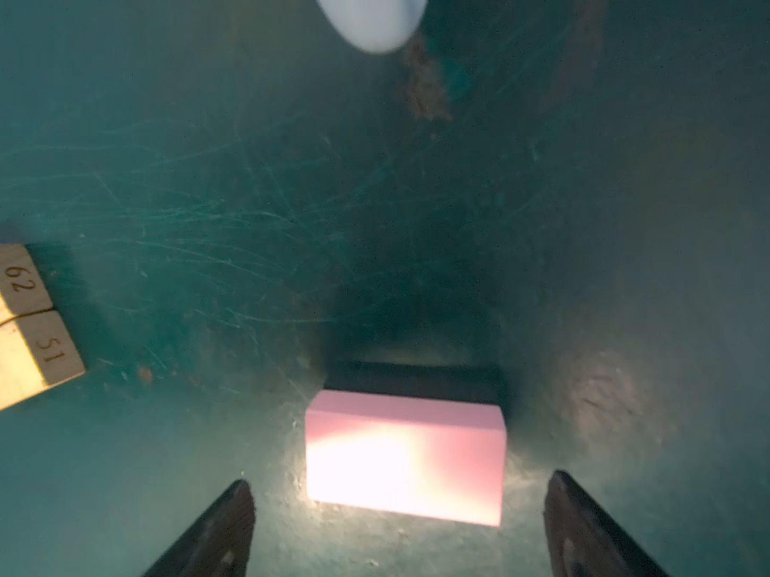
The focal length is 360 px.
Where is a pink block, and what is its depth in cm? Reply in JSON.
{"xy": [407, 459], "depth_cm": 10.8}
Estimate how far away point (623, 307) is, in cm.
10.4
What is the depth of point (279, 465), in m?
0.132
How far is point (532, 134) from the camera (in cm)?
10.0
